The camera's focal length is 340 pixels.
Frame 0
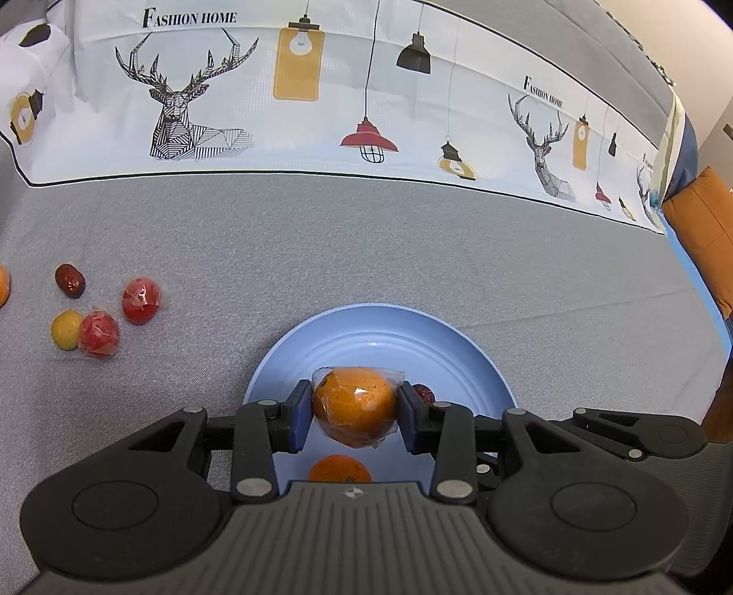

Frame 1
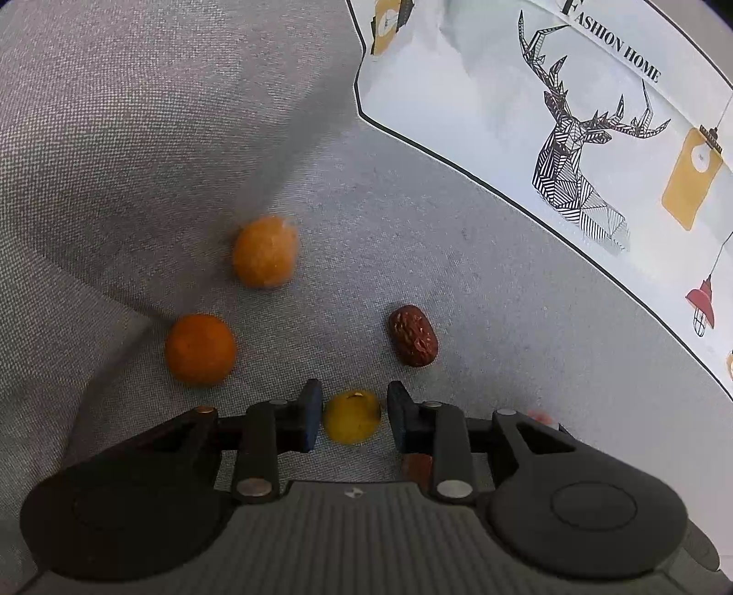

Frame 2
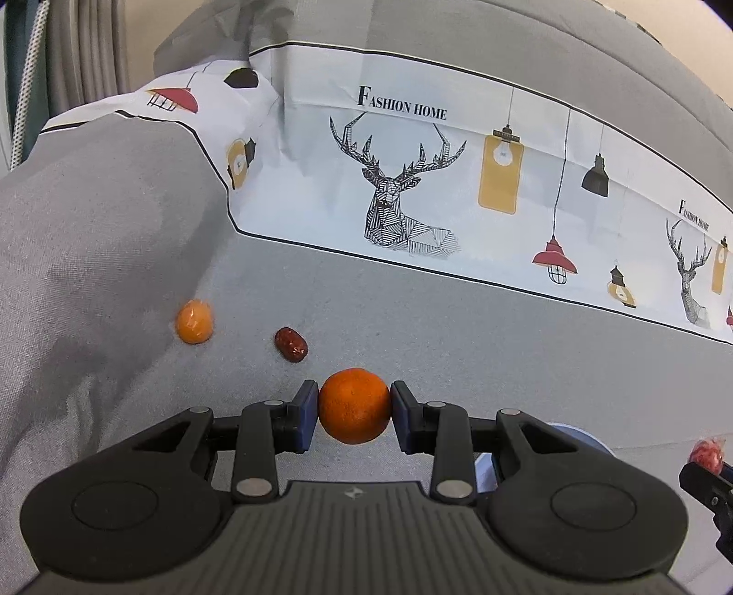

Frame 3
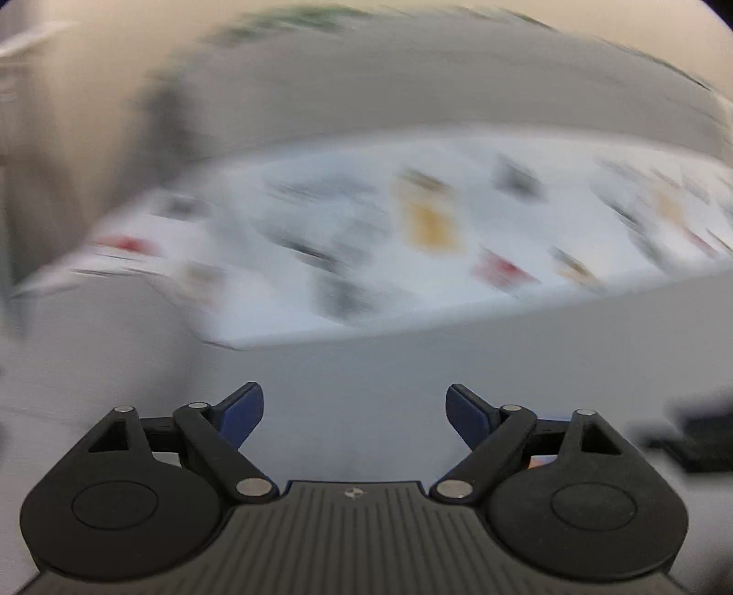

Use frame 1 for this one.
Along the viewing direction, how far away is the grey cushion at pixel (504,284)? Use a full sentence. Relative to the camera, the grey cushion at pixel (504,284) sits at a depth of 213 mm.
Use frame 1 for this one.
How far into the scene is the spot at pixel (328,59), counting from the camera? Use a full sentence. The spot at pixel (328,59) appears at a camera distance of 149 mm.
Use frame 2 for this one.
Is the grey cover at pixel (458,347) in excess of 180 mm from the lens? Yes.
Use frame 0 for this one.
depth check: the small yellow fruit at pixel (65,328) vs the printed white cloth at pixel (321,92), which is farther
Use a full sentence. Of the small yellow fruit at pixel (65,328) and the printed white cloth at pixel (321,92), the more distant from the viewpoint is the printed white cloth.
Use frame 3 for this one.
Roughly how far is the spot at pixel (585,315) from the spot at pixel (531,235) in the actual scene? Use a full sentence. The vector from the spot at pixel (585,315) to the spot at pixel (531,235) has a length of 162 mm.
